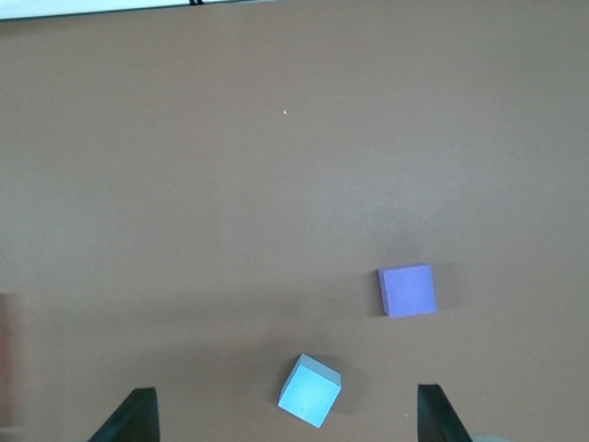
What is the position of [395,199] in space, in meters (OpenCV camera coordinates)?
(0.141, -0.029, 0.605)

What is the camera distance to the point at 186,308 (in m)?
0.62

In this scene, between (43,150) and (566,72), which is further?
(43,150)

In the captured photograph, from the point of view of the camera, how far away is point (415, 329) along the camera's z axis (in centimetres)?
59.5

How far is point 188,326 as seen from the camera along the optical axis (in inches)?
24.28

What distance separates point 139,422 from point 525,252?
585mm

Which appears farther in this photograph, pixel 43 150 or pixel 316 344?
pixel 43 150

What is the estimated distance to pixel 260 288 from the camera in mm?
612

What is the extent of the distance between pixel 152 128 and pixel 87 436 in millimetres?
443

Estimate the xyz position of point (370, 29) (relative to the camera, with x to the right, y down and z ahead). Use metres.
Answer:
(0.107, -0.269, 0.618)

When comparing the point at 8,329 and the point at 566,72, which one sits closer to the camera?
the point at 566,72

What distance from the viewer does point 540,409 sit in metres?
0.58

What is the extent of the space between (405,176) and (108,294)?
44.5 cm

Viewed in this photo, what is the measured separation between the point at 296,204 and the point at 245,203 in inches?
2.81

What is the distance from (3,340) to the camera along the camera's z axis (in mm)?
634

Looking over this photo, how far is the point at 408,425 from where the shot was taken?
590 mm

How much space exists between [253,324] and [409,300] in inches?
8.52

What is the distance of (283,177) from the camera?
24.31 inches

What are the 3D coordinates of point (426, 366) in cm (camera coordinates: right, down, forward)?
(18.2, 20.0, 59.2)

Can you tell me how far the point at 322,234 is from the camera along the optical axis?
610mm

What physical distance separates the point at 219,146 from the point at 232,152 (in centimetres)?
2.1
